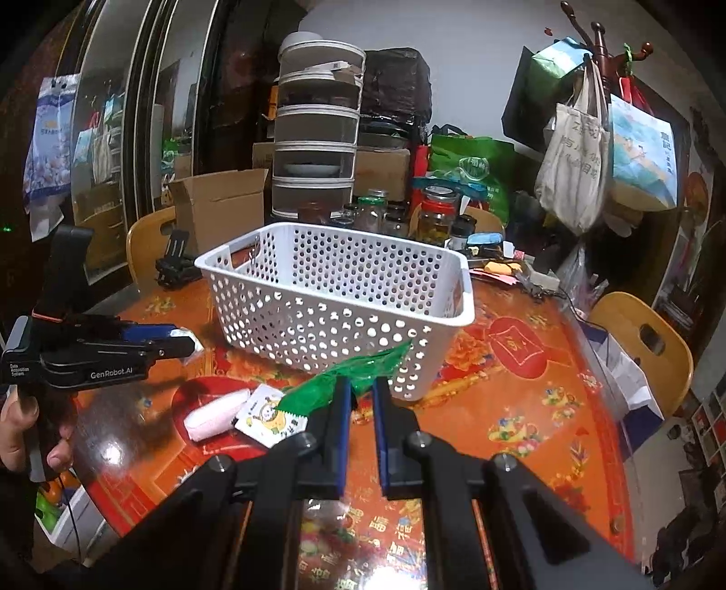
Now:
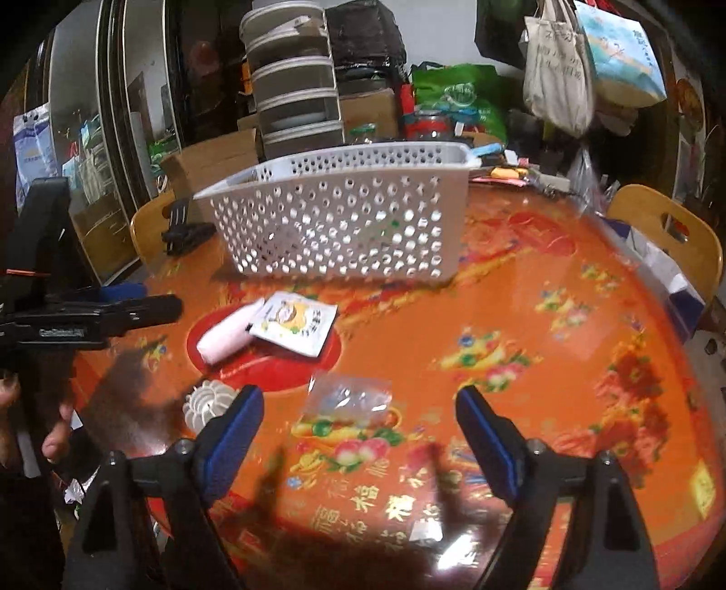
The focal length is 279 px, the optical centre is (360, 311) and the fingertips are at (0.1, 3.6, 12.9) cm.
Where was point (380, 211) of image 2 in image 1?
[370, 341]
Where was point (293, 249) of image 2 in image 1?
[282, 345]
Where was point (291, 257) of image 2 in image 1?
[279, 349]
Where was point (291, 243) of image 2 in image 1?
[282, 340]
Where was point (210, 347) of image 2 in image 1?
[197, 427]
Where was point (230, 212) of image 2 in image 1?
[229, 293]
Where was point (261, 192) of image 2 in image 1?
[261, 290]
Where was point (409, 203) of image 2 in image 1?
[397, 341]
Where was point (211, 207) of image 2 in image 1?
[211, 279]
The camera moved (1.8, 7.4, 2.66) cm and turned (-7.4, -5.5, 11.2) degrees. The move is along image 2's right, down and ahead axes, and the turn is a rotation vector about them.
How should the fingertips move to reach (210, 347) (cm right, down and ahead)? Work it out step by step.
Match in image 1: (197, 427)
Lens distortion: too large to triangulate
Depth by eye ≈ 21.2 cm
Right of the camera ≈ -12.7 cm
Down from the camera ≈ 3.0 cm
From the fingertips = (right, down, depth) - fingertips = (-12.7, 3.0, 21.2) - (0.1, 3.6, 12.9) = (-12.8, -0.6, 8.3) cm
If I closed now, would that point be between the fingertips? no
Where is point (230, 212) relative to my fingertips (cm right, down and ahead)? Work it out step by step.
Match in image 1: (229, 293)
Lens distortion: too large to triangulate
Depth by eye ≈ 26.4 cm
Right of the camera ≈ -13.9 cm
Down from the camera ≈ -10.7 cm
From the fingertips = (right, down, depth) - fingertips = (-13.9, -10.7, 26.4) - (0.1, 3.6, 12.9) = (-14.0, -14.3, 13.5) cm
If I closed now, would that point be between the fingertips? no
